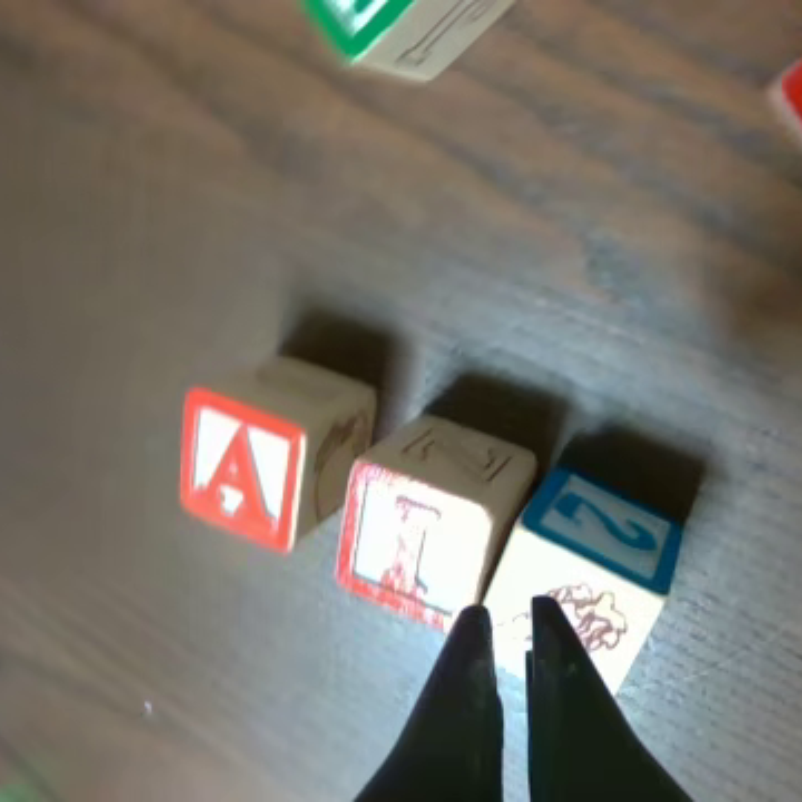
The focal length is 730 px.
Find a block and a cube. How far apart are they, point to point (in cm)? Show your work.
Block: pixel (277, 442), depth ≈ 14.4 cm
Cube: pixel (593, 546), depth ≈ 13.2 cm
Difference in the image plane ≈ 6.4 cm
Depth difference = 14.4 - 13.2 = 1.2 cm
Distance = sqrt(difference in the image plane^2 + depth difference^2) = sqrt(6.4^2 + 1.2^2) = 6.5 cm
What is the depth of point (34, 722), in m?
0.255
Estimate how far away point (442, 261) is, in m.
0.153
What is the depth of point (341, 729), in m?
0.202
